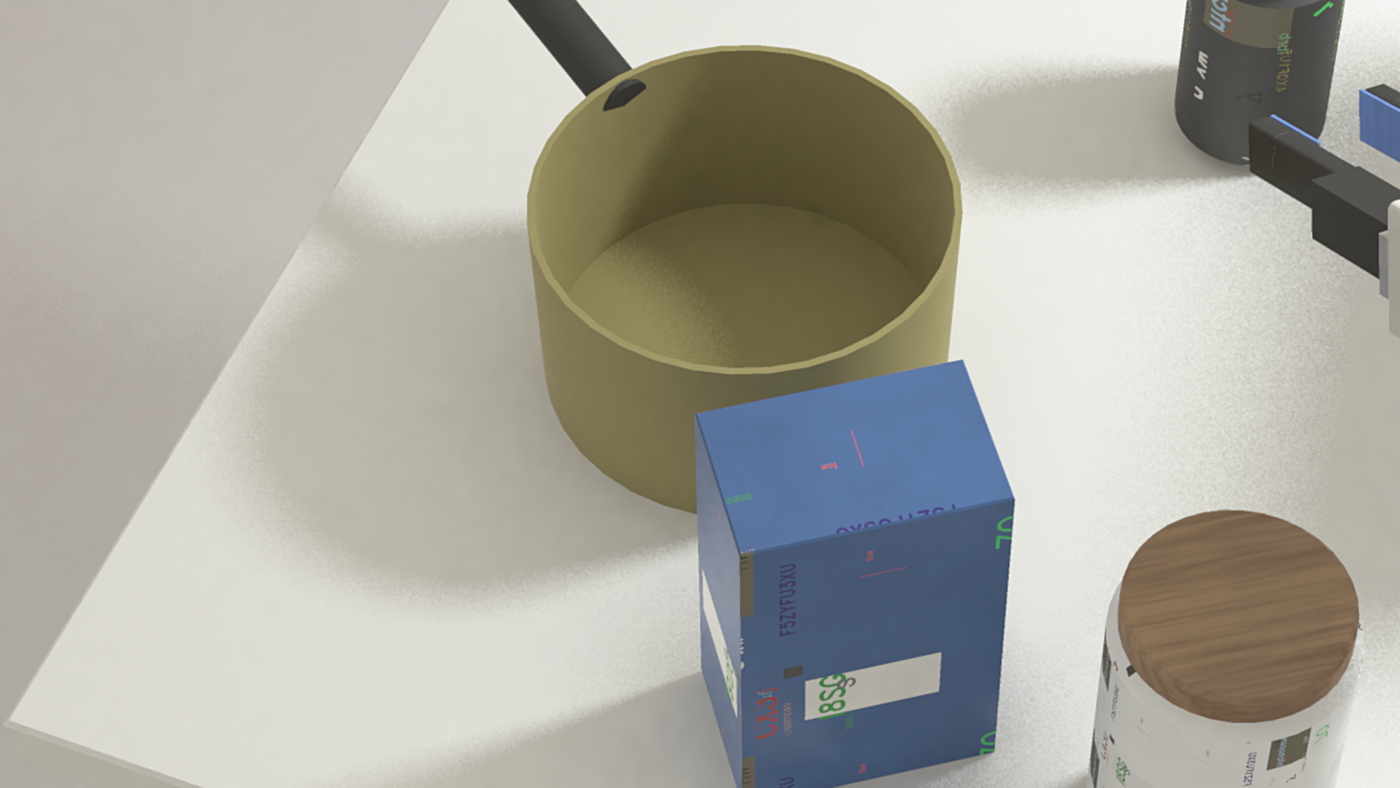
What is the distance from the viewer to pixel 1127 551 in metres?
1.52

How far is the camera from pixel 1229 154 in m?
1.63

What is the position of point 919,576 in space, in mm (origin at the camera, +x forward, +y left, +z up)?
(1356, -77, -64)

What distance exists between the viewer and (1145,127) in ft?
5.43

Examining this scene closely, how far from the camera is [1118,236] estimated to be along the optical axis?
1617 millimetres

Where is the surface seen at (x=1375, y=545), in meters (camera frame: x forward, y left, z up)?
(1.517, -0.265, -0.059)

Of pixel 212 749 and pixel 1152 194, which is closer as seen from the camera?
pixel 212 749

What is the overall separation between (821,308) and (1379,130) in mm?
280

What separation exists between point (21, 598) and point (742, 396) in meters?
1.10

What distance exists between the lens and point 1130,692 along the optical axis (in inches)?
51.98

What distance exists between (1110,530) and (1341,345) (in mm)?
136

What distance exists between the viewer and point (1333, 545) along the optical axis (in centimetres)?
151.7

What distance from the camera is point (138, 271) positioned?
2.63 metres

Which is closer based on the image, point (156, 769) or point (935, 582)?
point (935, 582)

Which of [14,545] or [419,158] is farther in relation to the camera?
[14,545]

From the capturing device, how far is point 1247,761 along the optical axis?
4.317 feet

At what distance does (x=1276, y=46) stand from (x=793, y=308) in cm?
22.4
